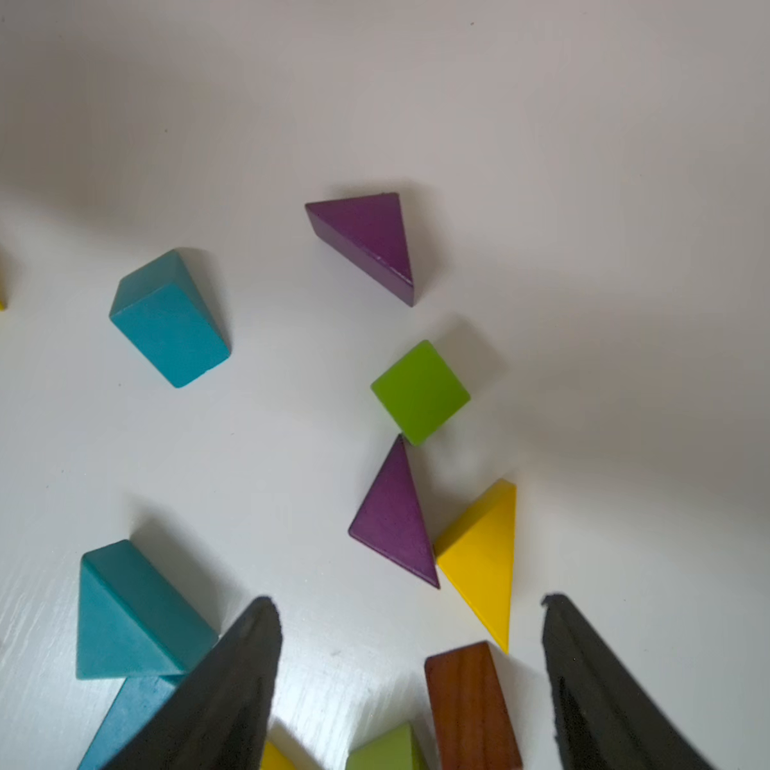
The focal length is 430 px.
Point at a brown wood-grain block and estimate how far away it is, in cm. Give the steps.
Pixel: (473, 707)
Edge pixels: (433, 723), (505, 704)
Size in the image = √((505 − 433)² + (723 − 704)²) = 74 px
Actual size ≈ 3.0 cm
Distance from the camera = focal length × actual size ÷ size in the image = 430 × 3.0 ÷ 74 = 17.4 cm
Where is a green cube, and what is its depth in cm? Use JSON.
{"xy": [418, 389], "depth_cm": 18.0}
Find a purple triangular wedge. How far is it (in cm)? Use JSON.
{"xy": [370, 239], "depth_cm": 18.2}
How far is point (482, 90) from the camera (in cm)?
22.7
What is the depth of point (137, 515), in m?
0.191
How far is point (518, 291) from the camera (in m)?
0.212
